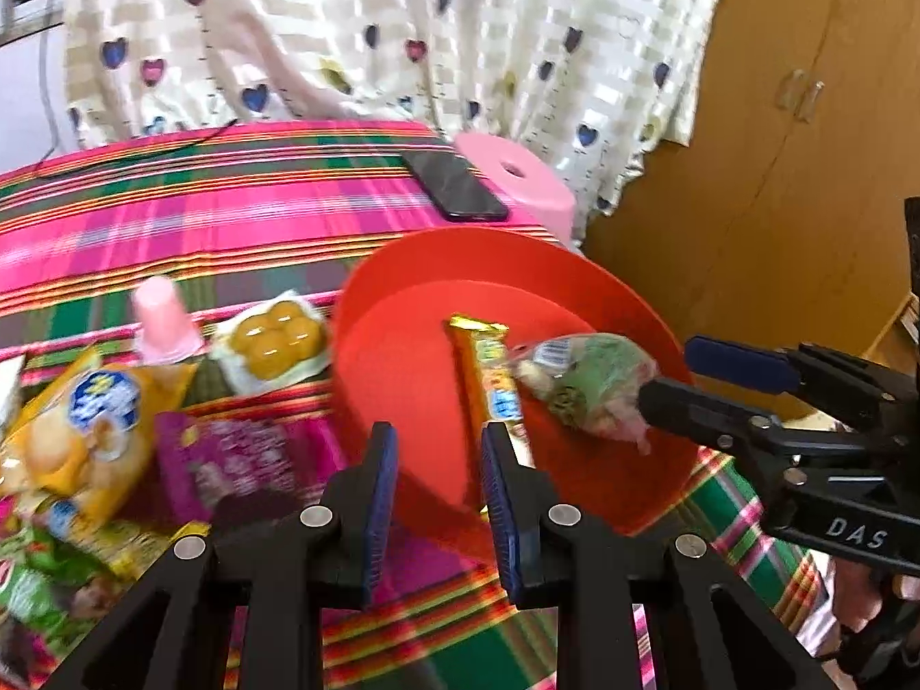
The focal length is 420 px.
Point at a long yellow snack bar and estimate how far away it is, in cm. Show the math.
Pixel: (481, 352)
Opposite edges: (465, 396), (516, 386)
Size in pixels = sqrt((516 - 465)^2 + (396 - 386)^2) = 52 px
Physical size ≈ 2.8 cm
Distance = focal length * physical size / size in pixels = 420 * 2.8 / 52 = 22.6 cm
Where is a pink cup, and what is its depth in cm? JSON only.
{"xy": [169, 334], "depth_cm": 21.4}
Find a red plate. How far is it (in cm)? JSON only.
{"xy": [394, 364], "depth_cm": 24.6}
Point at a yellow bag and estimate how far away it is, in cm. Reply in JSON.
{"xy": [81, 442], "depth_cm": 12.1}
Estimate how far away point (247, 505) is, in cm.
14.3
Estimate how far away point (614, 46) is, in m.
0.660
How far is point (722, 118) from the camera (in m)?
0.683
